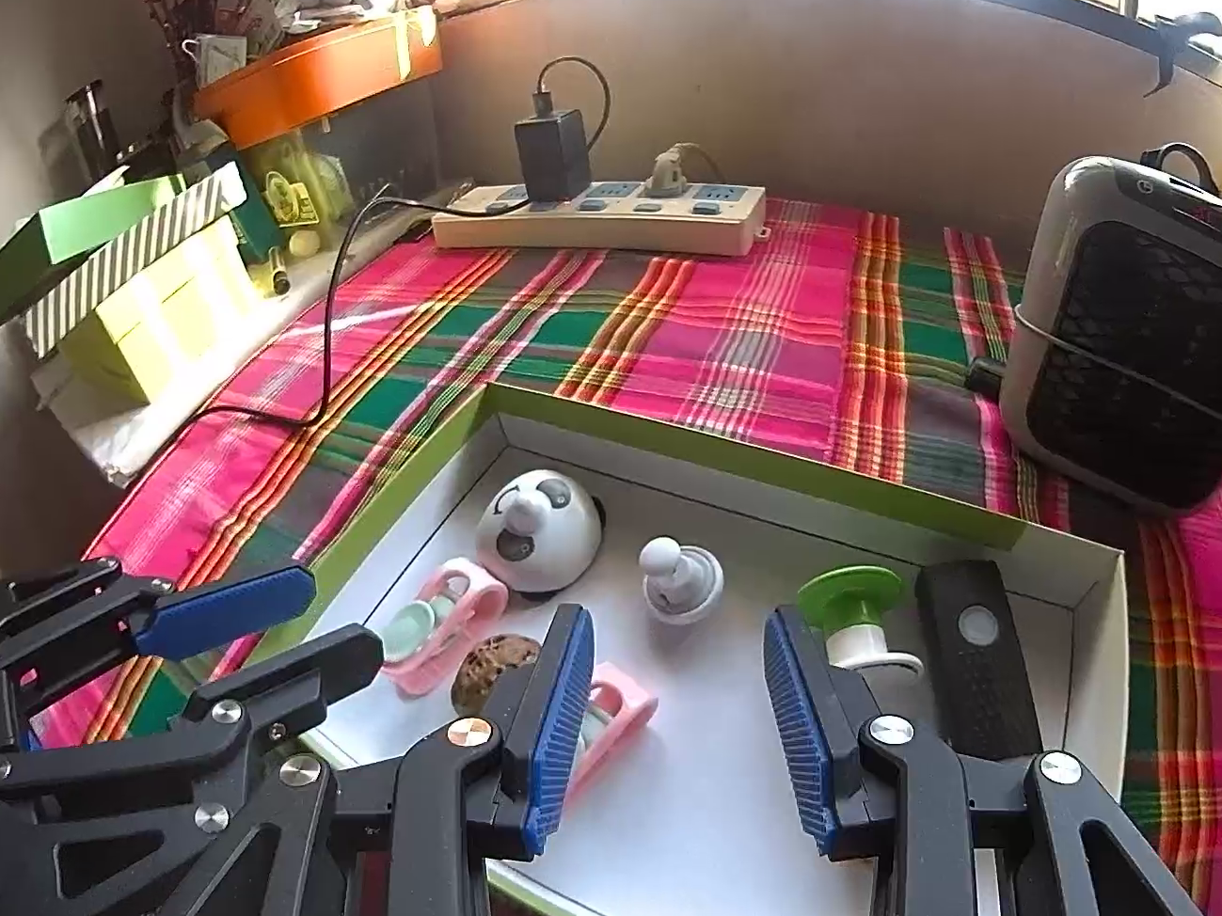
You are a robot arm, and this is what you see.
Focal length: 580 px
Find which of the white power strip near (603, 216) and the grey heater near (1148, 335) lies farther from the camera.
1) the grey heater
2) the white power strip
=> 2
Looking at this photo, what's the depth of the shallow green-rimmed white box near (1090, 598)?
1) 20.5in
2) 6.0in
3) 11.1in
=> 2
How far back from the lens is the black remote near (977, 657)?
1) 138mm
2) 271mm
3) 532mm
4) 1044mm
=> 1
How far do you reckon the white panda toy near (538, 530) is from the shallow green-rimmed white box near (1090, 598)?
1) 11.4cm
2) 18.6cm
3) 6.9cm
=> 2
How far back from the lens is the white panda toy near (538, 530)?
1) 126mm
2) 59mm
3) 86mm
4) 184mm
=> 4
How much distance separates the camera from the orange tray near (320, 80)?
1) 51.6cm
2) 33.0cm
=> 2
